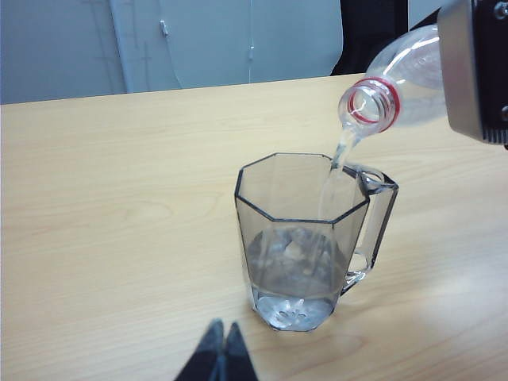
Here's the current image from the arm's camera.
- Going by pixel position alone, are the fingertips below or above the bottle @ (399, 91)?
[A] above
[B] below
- B
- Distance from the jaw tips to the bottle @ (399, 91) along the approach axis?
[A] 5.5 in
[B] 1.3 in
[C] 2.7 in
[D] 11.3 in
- A
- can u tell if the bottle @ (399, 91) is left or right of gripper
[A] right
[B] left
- A
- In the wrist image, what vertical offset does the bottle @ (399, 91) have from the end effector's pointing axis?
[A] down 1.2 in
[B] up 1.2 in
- B
